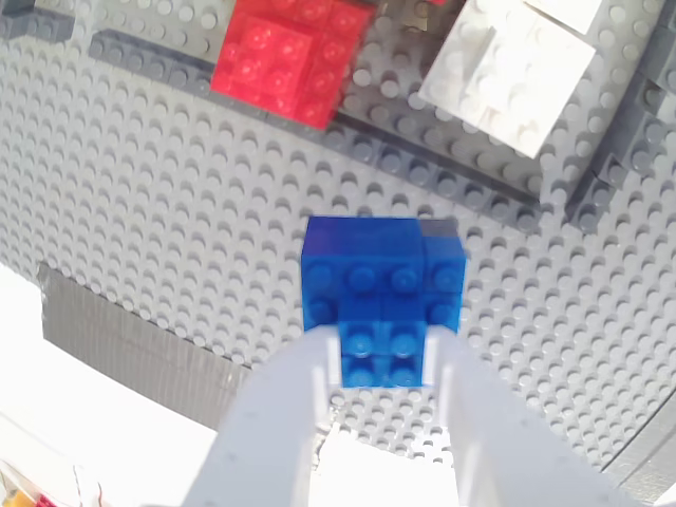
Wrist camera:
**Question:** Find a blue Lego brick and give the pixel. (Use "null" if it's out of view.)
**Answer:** (x=374, y=276)

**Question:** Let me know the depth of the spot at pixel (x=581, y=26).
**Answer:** 11.8 centimeters

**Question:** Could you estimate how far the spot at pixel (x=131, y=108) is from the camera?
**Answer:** 16.9 centimeters

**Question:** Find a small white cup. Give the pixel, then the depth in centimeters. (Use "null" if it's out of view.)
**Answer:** null

